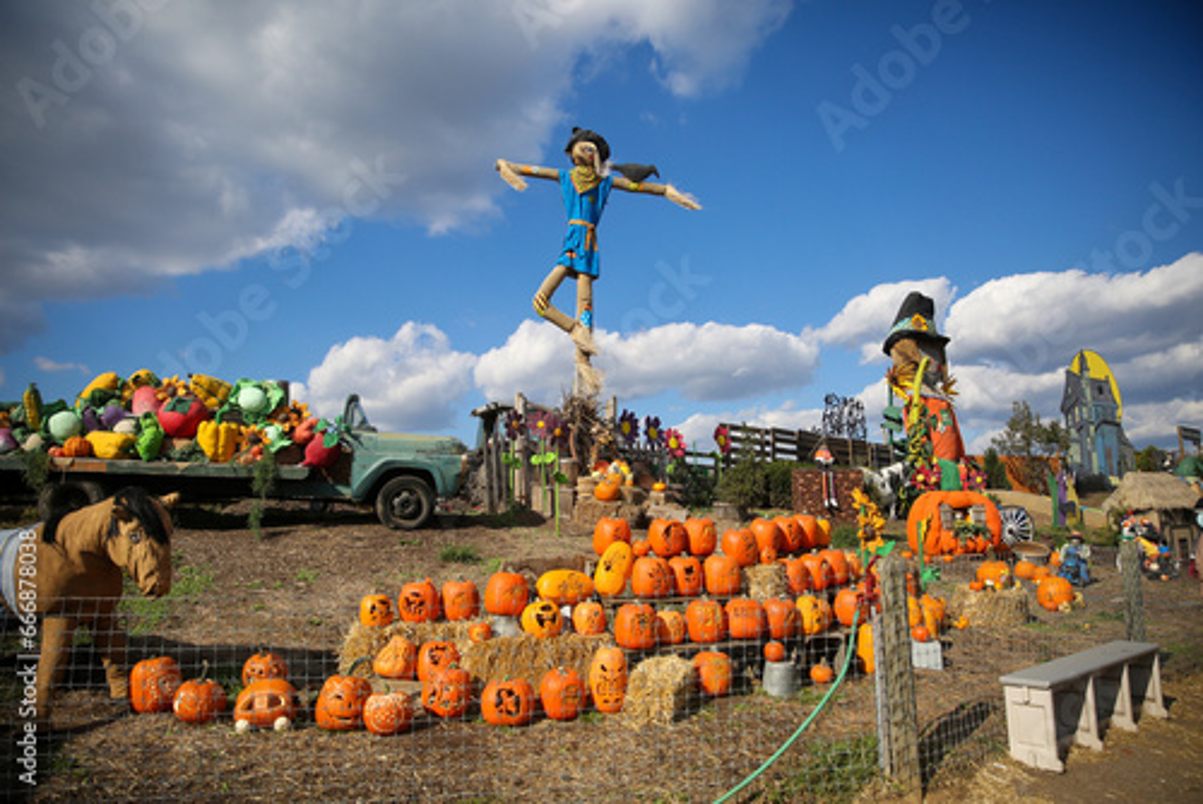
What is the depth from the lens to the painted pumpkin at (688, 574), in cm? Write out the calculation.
Edge pixels: (686, 556), (686, 597)
Actual size across the view ≈ 31.3 cm
Size in pixels = 597 − 556 = 41 px
Focal length ≈ 700 px
Distance = focal length × actual size ÷ size in pixels = 700 × 31.3 ÷ 41 = 534.4 cm
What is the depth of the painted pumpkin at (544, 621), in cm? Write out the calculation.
Edge pixels: (520, 619), (563, 619)
Actual size across the view ≈ 29.3 cm
Size in pixels = 563 − 520 = 43 px
Distance = focal length × actual size ÷ size in pixels = 700 × 29.3 ÷ 43 = 477.0 cm
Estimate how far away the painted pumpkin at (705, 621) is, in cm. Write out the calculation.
Edge pixels: (706, 599), (706, 643)
Actual size across the view ≈ 30.5 cm
Size in pixels = 643 − 599 = 44 px
Distance = focal length × actual size ÷ size in pixels = 700 × 30.5 ÷ 44 = 485.2 cm
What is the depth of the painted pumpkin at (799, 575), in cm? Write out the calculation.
Edge pixels: (795, 558), (801, 595)
Actual size across the view ≈ 29.4 cm
Size in pixels = √((801 − 795)² + (595 − 558)²) = 37 px
Distance = focal length × actual size ÷ size in pixels = 700 × 29.4 ÷ 37 = 556.2 cm
